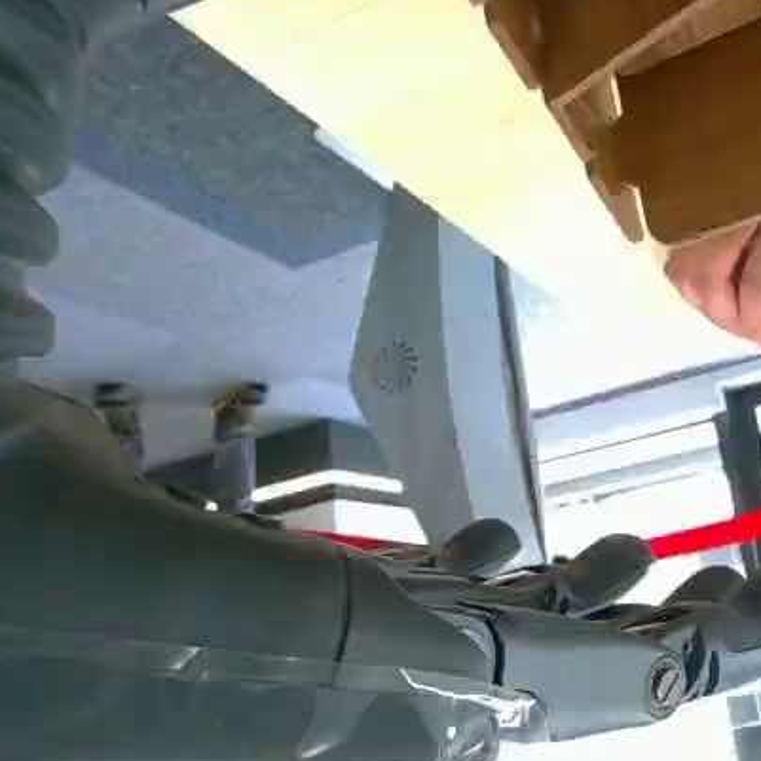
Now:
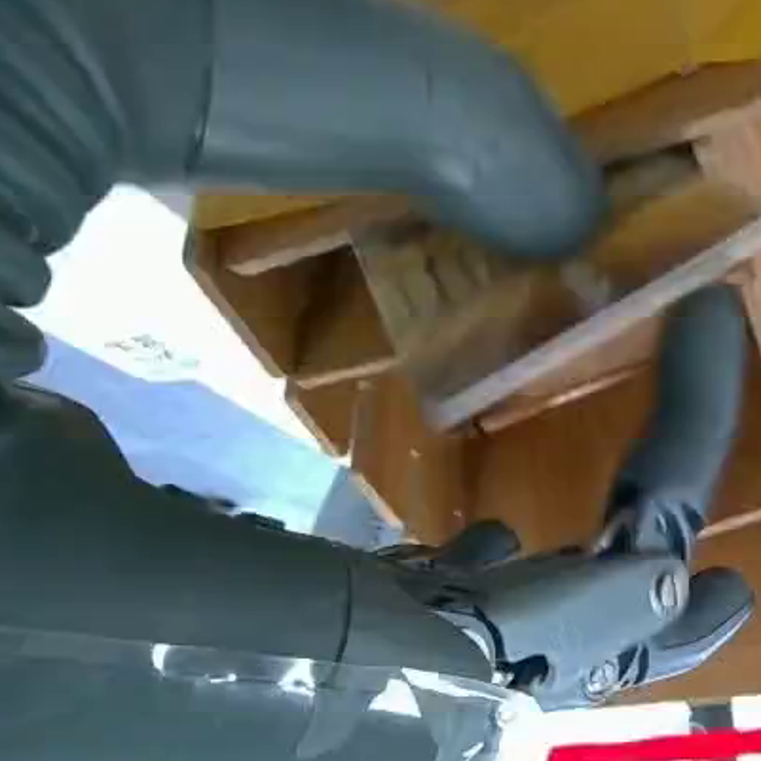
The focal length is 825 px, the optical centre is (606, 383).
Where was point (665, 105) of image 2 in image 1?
out of view
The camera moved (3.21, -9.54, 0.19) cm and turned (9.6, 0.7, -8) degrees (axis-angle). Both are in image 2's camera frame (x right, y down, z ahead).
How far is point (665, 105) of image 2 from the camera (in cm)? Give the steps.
In image 1: out of view, so can't triangulate
Depth ≈ 13.0 cm
